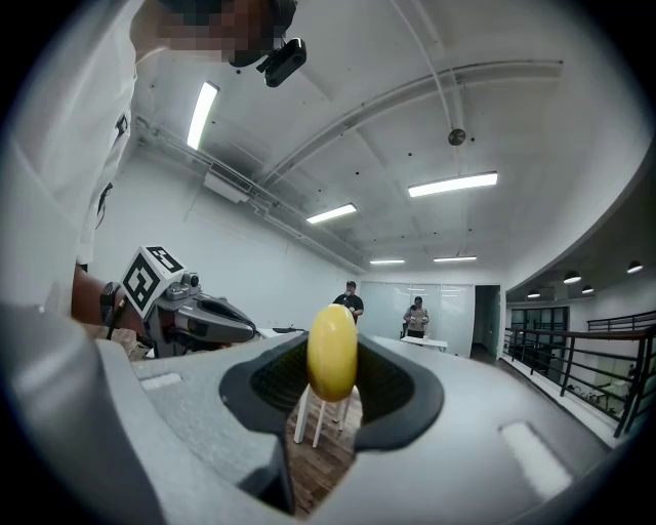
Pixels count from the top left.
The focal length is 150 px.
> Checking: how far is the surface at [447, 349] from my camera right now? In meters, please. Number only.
3.70
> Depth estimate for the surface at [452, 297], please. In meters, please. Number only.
4.17
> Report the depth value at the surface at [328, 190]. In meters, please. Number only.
3.33
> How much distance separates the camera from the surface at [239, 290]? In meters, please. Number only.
3.15
